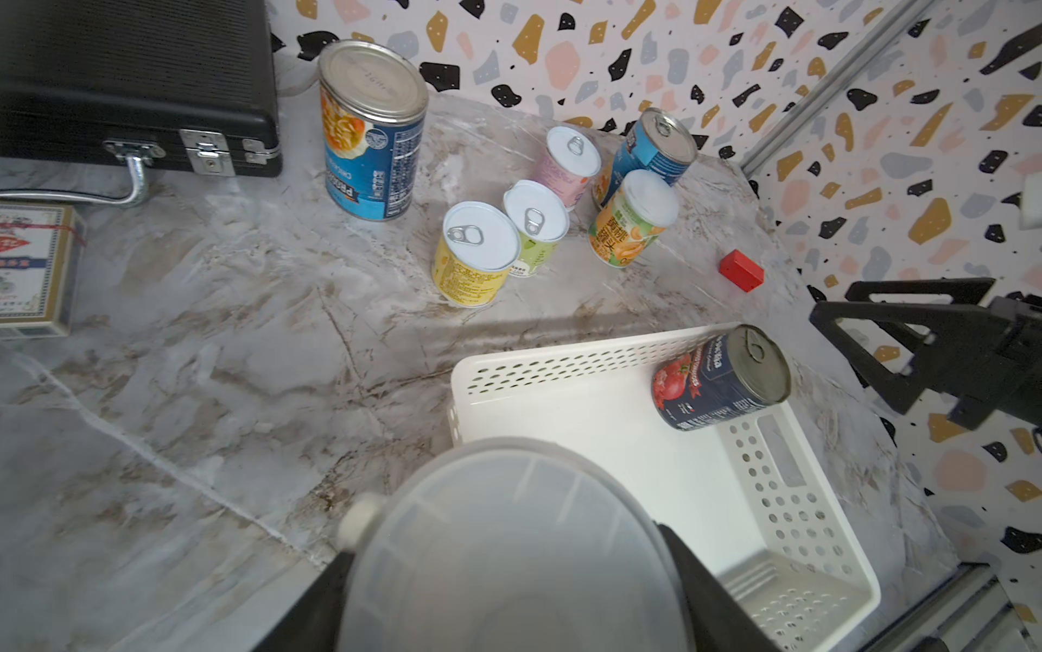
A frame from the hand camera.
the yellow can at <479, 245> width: 7 cm
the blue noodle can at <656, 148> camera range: 43 cm
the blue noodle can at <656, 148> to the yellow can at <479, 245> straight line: 26 cm
